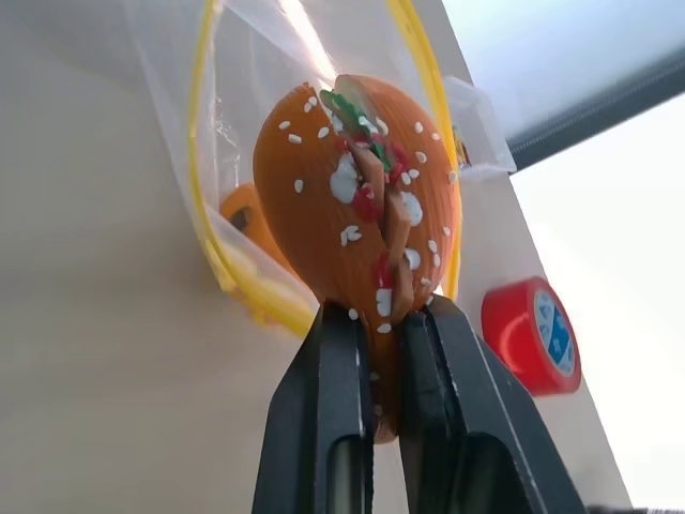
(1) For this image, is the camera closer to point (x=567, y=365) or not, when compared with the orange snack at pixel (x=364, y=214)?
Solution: No.
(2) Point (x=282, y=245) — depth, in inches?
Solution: The camera is 3.3 inches from point (x=282, y=245).
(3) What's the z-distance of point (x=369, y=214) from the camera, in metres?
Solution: Its depth is about 0.074 metres.
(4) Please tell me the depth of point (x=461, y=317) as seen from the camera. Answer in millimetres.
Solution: Close to 74 millimetres.
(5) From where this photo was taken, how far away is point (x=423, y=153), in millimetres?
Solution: Looks like 83 millimetres.
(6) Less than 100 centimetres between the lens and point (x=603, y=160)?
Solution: Yes.
